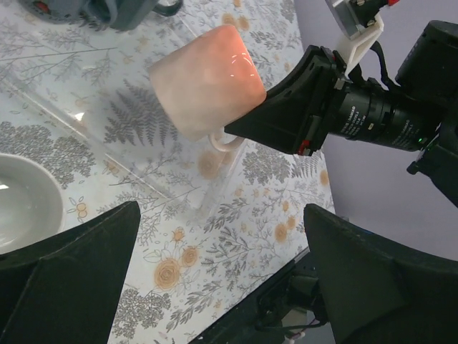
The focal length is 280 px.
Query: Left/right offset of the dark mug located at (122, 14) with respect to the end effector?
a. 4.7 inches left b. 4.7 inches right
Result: a. 4.7 inches left
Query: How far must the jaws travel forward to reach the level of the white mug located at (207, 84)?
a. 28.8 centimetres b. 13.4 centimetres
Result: b. 13.4 centimetres
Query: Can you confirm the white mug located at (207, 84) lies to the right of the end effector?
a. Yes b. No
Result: b. No
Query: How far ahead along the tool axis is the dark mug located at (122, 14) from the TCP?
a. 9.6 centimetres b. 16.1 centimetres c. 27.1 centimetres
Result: c. 27.1 centimetres
